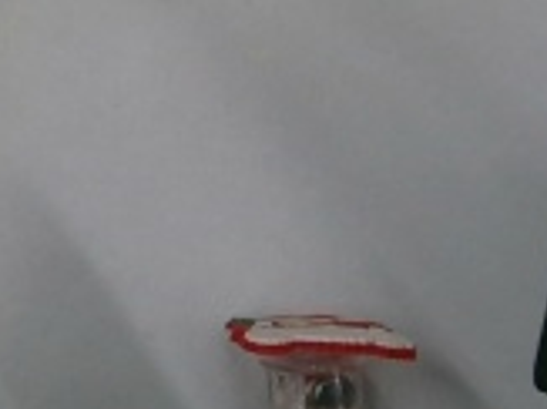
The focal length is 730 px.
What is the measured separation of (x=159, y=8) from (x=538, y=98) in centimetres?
7.1

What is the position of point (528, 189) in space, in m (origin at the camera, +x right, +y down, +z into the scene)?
(0.042, -0.003, 0.136)

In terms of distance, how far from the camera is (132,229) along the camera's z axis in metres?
0.130

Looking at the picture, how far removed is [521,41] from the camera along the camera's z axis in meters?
0.144

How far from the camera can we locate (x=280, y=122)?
0.138 meters

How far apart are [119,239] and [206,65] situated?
0.038 meters

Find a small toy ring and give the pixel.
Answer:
(317, 407)

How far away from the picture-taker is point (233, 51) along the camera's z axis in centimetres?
14.2

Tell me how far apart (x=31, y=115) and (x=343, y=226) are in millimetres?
62

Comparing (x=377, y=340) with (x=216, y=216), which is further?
(x=216, y=216)

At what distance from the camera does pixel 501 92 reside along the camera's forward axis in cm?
14.1

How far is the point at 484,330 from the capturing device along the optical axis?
0.417ft

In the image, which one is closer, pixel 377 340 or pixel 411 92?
pixel 377 340

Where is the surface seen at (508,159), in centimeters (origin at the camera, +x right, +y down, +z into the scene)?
(3.9, -0.8, 13.7)

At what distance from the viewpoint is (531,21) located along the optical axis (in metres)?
0.145

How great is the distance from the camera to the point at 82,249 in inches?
5.06
